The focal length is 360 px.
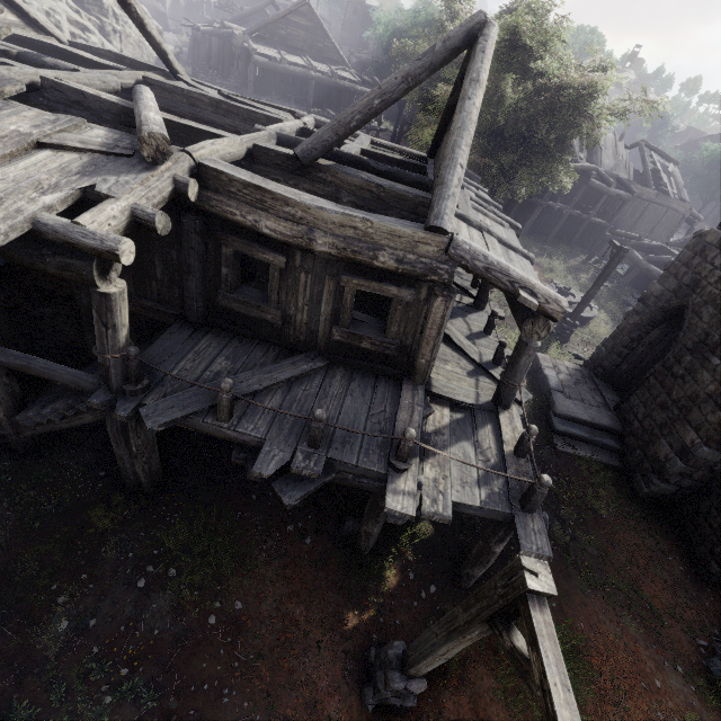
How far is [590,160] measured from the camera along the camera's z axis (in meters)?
29.2

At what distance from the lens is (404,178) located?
9266 mm

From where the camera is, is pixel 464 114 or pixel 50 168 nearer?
pixel 50 168

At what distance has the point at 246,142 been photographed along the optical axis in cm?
786

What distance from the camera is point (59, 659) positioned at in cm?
538

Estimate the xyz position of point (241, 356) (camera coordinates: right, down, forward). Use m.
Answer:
(-2.36, -0.08, 7.17)

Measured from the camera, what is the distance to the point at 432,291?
21.3 ft

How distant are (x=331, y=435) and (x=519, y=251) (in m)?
5.84

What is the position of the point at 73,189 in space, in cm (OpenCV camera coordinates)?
(-376, -224, 473)

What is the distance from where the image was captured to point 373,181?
791 centimetres

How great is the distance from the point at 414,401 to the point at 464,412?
1.33 m

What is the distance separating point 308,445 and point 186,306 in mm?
3861

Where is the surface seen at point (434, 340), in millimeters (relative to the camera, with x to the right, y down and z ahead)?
(1420, -379, 6938)

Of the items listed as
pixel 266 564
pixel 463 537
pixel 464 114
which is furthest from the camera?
pixel 463 537

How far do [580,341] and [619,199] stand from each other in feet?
68.2

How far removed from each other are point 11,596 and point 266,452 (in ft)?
15.3

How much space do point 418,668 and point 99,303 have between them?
22.3 ft

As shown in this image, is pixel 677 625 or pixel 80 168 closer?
pixel 80 168

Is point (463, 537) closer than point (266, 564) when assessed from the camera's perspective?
No

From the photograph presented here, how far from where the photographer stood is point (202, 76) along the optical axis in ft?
90.1

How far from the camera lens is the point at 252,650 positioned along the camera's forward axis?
20.1 ft

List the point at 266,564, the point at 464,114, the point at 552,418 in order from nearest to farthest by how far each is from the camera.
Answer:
the point at 464,114, the point at 266,564, the point at 552,418

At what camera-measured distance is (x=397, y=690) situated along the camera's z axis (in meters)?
5.32
